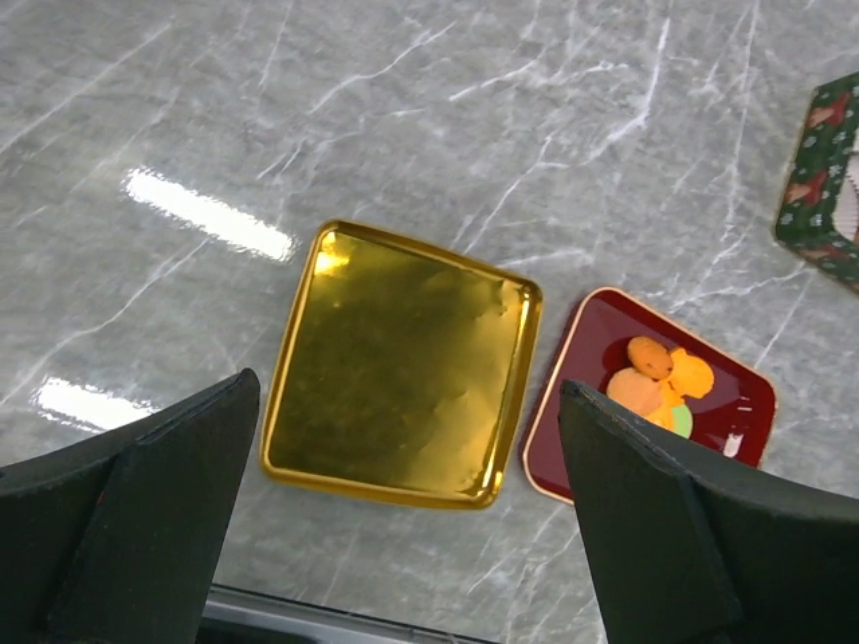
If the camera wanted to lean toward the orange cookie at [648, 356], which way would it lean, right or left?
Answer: Right
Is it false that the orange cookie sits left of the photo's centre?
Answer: Yes
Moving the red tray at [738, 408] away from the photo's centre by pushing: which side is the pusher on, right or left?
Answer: Left
